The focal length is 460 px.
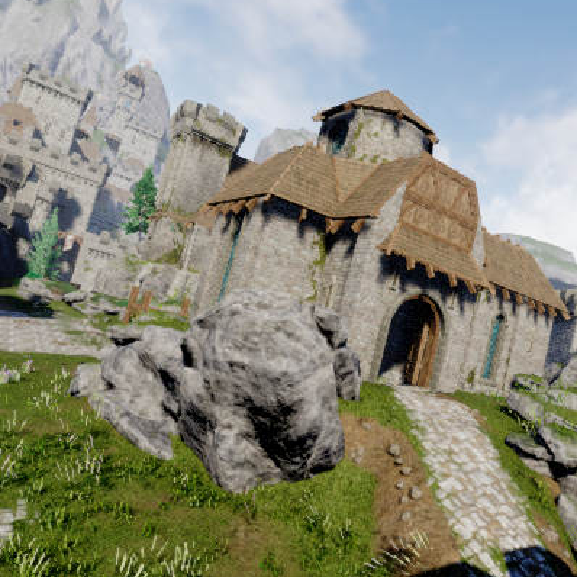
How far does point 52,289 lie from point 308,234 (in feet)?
133

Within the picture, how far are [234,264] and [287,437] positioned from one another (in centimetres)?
921

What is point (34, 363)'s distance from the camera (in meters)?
25.5

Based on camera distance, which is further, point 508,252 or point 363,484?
point 508,252

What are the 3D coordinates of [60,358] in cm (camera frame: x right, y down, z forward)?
(-1275, 395, 2789)

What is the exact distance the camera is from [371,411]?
14.6 metres

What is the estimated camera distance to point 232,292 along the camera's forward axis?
44.7 feet

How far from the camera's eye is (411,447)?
43.1ft

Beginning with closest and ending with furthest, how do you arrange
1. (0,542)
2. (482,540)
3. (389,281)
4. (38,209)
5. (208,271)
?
(0,542), (482,540), (389,281), (208,271), (38,209)

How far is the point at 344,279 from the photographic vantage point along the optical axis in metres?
18.1

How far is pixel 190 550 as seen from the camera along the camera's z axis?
1079cm

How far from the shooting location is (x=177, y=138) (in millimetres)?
61796

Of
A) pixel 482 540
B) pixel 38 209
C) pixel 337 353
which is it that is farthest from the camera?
pixel 38 209

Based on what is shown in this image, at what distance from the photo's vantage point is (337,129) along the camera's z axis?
2317 centimetres

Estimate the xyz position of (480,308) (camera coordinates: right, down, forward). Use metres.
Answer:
(10.52, 1.05, 24.32)

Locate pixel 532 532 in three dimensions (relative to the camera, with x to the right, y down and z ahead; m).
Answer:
(5.95, 5.93, 10.79)

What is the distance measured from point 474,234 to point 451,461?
10.5 metres

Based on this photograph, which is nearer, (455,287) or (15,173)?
(455,287)

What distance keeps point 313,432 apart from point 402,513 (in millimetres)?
2917

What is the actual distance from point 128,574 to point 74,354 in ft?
73.6

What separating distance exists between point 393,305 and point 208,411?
7.92 m

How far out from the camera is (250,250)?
1845cm
